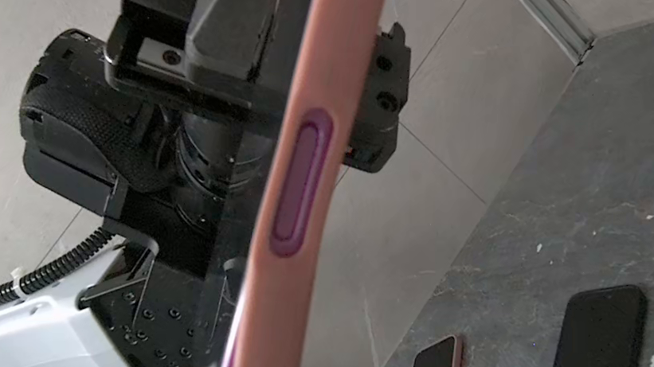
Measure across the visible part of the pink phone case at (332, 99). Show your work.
Real size ≈ 1.1 cm
Edge pixels: (290, 89), (358, 106)
Size in the image = √((358 − 290)² + (106 − 89)²) = 70 px
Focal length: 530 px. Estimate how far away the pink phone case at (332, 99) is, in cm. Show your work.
Depth = focal length × real size ÷ size in the image = 530 × 1.1 ÷ 70 = 8.3 cm
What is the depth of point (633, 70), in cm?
66.5
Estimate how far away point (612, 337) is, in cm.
44.3
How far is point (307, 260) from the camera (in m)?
0.08
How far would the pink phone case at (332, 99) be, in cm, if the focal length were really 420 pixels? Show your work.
Depth = focal length × real size ÷ size in the image = 420 × 1.1 ÷ 70 = 6.6 cm
